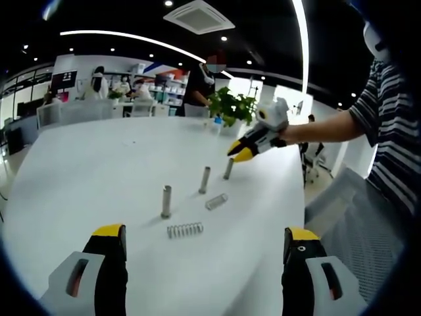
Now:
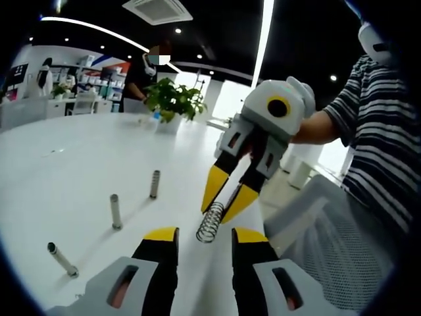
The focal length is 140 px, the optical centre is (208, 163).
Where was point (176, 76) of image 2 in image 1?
[229, 81]
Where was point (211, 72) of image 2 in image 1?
[262, 78]
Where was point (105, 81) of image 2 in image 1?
[159, 87]
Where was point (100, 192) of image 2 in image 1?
[185, 171]
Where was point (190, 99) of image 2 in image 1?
[248, 107]
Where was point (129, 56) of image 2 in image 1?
[180, 64]
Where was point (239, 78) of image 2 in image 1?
[289, 83]
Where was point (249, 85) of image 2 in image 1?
[300, 89]
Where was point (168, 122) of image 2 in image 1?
[230, 126]
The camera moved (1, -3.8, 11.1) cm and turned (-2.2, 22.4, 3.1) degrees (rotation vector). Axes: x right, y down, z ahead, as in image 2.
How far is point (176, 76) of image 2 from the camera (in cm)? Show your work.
Same point in image 1: (229, 81)
Lens distortion: too large to triangulate
Estimated depth ≈ 452.7 cm
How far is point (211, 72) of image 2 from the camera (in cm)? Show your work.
Same point in image 1: (262, 78)
Lens distortion: too large to triangulate
Estimated depth ≈ 431.3 cm
